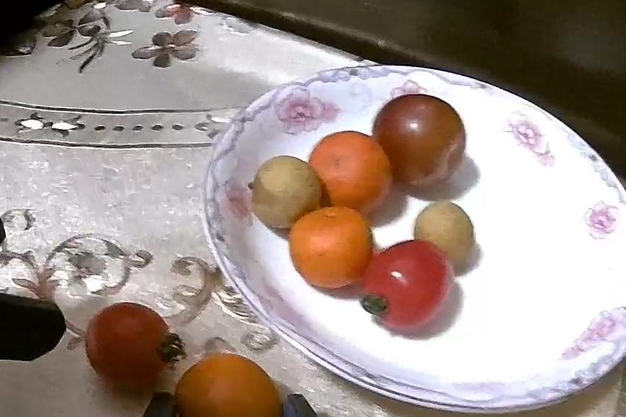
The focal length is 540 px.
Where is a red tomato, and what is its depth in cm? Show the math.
Location: (128, 346)
Edges: (98, 313), (162, 381)
Size in the image = √((162 - 98)² + (381 - 313)²) = 93 px
Actual size ≈ 3.1 cm
Depth = focal length × actual size / size in the image = 540 × 3.1 / 93 = 18.0 cm
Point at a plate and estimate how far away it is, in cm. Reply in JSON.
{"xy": [574, 346], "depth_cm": 16.0}
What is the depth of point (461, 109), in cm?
24.1
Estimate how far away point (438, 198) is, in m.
0.23
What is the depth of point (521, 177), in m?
0.23
